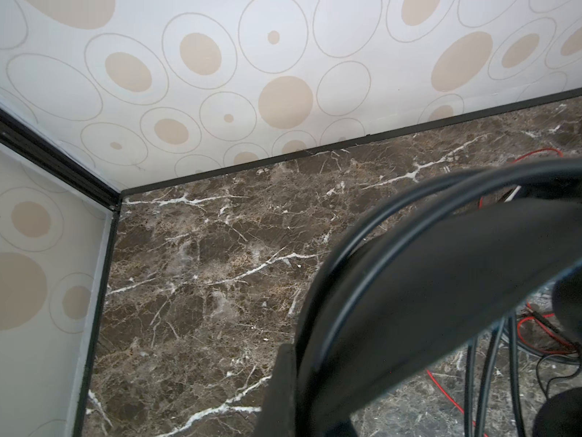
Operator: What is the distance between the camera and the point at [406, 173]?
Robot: The depth is 0.470 m.
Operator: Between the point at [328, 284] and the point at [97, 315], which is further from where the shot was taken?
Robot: Looks like the point at [97, 315].
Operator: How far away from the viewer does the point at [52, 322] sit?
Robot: Around 0.432 m.
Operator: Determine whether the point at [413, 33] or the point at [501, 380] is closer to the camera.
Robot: The point at [501, 380] is closest.
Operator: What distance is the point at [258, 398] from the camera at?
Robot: The point at [258, 398] sits about 0.356 m away.
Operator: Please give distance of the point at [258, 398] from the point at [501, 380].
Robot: Close to 0.337 m.
